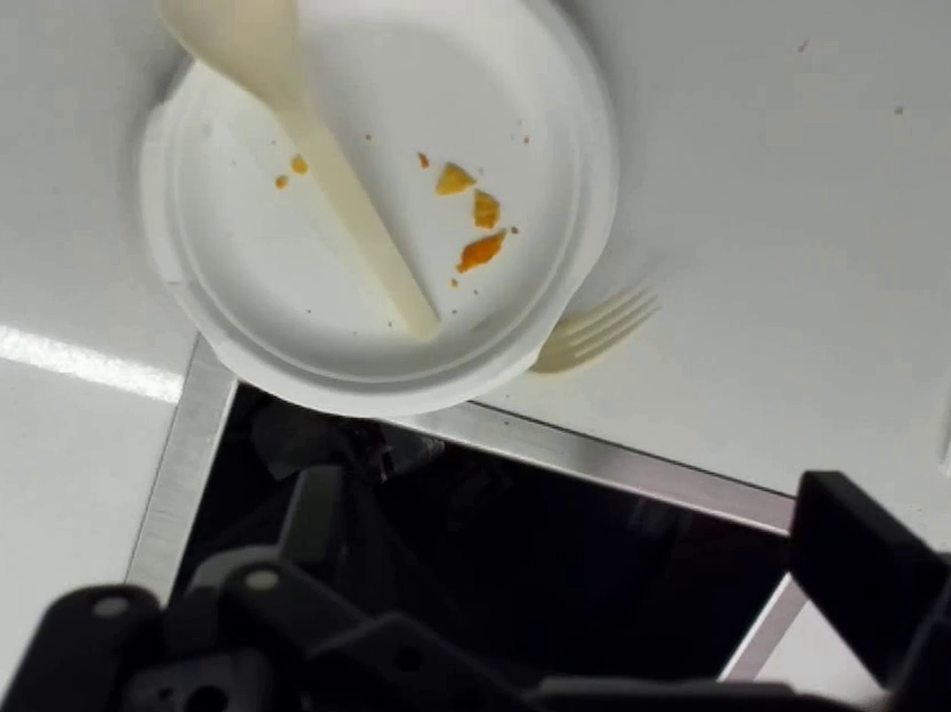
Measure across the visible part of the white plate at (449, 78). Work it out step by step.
Actual size ≈ 14.8 cm
Edge pixels: (141, 207), (614, 207)
Size in the image = 614 - 141 = 473 px
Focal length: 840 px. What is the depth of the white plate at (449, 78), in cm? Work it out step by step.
Depth = focal length * actual size / size in the image = 840 * 14.8 / 473 = 26.3 cm
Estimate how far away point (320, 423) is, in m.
0.310
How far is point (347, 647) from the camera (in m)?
0.093
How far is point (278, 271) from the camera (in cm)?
27.9
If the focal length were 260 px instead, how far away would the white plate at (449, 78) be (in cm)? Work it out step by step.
Depth = focal length * actual size / size in the image = 260 * 14.8 / 473 = 8.1 cm
